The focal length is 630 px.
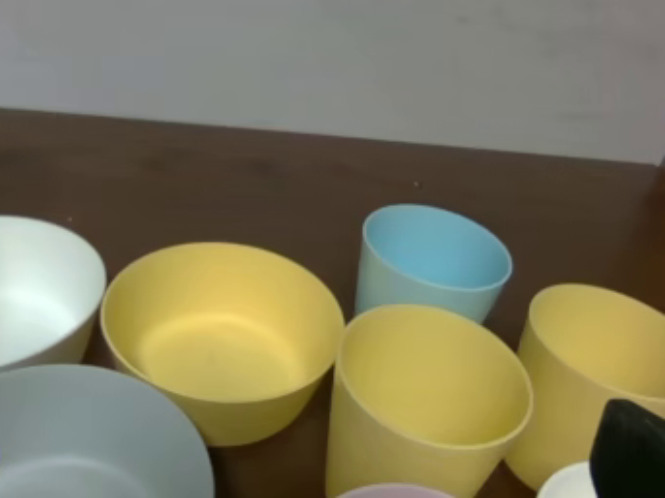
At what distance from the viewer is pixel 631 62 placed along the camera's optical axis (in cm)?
62.9

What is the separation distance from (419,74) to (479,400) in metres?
0.399

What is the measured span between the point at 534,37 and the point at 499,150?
11.8 cm

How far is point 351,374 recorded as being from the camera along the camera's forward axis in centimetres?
27.3

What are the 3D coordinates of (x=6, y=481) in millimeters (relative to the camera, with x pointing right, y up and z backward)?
(-135, -97, -255)

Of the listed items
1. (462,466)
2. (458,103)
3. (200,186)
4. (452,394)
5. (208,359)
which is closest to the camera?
(462,466)

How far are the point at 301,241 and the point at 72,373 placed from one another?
22.8cm

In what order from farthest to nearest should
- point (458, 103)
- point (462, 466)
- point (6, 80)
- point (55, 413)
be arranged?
point (458, 103) → point (6, 80) → point (55, 413) → point (462, 466)

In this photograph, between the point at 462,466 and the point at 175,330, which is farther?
the point at 175,330

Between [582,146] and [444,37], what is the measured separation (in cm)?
20.2

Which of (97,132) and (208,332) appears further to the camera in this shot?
(97,132)

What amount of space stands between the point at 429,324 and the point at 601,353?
0.106 metres

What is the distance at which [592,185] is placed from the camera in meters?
0.641

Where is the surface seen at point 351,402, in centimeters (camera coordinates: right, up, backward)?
(0.6, -5.4, -22.8)

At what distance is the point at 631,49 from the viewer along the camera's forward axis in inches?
24.45

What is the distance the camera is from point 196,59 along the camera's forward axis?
0.557 m

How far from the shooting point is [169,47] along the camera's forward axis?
546 millimetres

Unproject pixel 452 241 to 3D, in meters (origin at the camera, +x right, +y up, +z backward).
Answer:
(0.065, 0.005, -0.354)

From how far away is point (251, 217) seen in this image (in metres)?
0.472

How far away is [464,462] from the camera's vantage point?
0.720 ft

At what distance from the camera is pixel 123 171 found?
0.493 meters

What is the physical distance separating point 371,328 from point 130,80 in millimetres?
400

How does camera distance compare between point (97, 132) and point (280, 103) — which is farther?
point (280, 103)
